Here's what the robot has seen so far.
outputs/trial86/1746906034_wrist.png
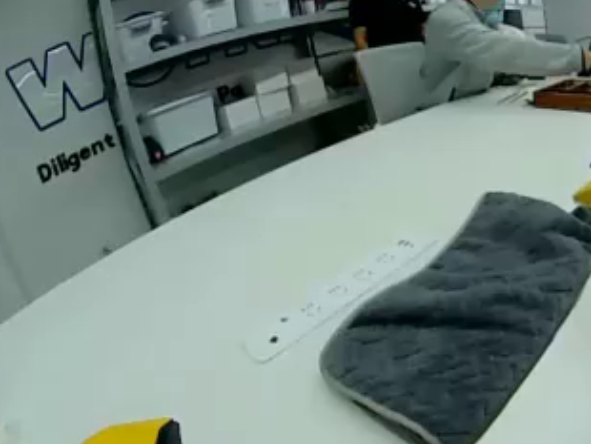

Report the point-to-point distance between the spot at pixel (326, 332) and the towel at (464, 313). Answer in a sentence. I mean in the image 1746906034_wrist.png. Going straight from the spot at pixel (326, 332) to the towel at (464, 313) covers 156 mm.
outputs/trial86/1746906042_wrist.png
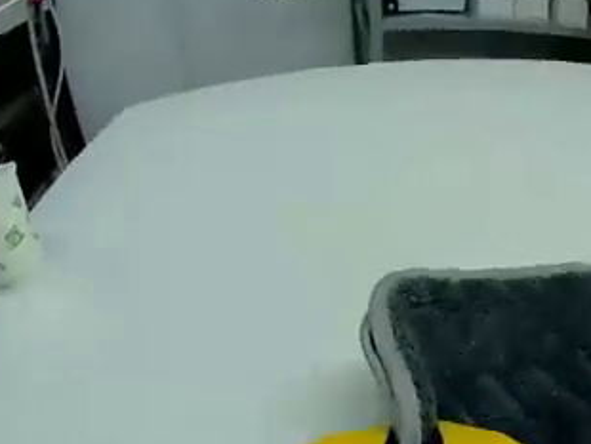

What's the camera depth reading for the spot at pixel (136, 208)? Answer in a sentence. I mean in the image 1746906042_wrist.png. The spot at pixel (136, 208) is at a depth of 347 mm.
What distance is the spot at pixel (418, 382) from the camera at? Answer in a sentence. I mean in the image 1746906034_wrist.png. Along the camera's viewing axis, the spot at pixel (418, 382) is 293 mm out.
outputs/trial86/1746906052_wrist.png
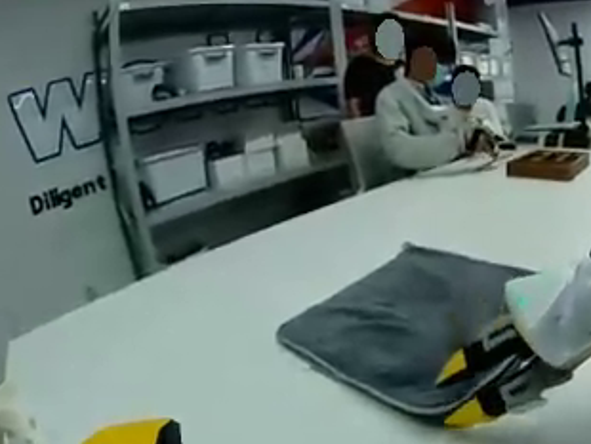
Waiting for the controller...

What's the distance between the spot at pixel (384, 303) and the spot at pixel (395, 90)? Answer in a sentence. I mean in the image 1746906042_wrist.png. The segment joining the spot at pixel (384, 303) and the spot at pixel (395, 90) has a length of 448 mm.
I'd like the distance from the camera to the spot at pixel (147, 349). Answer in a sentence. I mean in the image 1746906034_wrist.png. The scene depth at the spot at pixel (147, 349) is 498 mm.
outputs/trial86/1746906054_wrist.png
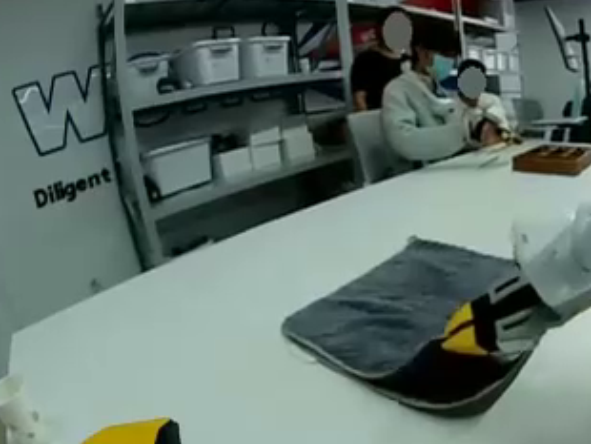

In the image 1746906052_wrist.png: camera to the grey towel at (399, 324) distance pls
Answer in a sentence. The camera sees the grey towel at (399, 324) at a depth of 528 mm.
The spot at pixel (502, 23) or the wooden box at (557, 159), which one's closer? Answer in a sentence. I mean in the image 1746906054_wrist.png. Comparing the wooden box at (557, 159) with the spot at pixel (502, 23), the nearer to the camera is the wooden box at (557, 159).
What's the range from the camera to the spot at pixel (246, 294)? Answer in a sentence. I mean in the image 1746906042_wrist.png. The range from the camera to the spot at pixel (246, 294) is 230 mm.
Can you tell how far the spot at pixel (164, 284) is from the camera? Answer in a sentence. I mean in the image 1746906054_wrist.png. The z-distance from the camera to the spot at pixel (164, 284) is 869 mm.
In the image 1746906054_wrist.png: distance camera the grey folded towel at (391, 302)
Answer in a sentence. The range from the camera to the grey folded towel at (391, 302) is 579 mm.
